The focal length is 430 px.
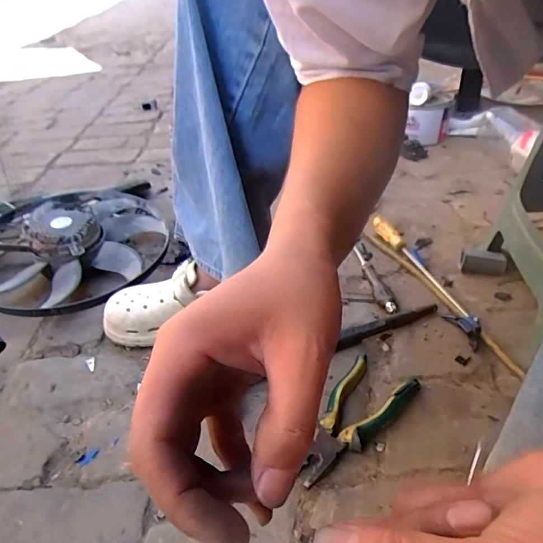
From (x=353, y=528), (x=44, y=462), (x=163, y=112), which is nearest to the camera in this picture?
(x=353, y=528)

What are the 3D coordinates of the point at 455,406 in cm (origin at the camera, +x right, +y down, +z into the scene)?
(21.7, 16.1, 50.9)

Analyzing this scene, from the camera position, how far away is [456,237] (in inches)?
32.57

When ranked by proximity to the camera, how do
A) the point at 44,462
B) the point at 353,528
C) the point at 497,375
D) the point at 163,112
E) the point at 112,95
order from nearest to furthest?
the point at 353,528 < the point at 44,462 < the point at 497,375 < the point at 163,112 < the point at 112,95

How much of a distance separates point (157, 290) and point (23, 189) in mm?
721

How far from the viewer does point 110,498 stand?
423mm

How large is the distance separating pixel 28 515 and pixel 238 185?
40.2 cm

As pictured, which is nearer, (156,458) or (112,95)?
(156,458)

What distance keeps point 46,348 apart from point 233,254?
0.34 metres

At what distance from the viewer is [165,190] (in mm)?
1033

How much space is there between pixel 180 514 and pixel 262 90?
40.8 cm

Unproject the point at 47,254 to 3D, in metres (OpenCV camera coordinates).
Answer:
(-0.378, -0.028, 0.715)

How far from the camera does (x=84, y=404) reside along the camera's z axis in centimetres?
53.4

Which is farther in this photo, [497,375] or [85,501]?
[497,375]

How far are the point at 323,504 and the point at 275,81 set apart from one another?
422mm

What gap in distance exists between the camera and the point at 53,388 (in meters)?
0.55

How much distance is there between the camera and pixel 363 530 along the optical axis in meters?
0.14

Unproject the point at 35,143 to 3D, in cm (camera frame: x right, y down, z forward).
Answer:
(-77.1, -41.6, 140.9)

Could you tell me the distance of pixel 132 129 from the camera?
144.7 cm

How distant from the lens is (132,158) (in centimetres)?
124.7

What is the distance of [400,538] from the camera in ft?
0.43

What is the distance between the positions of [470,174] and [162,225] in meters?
0.70

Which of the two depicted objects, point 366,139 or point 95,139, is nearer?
point 366,139
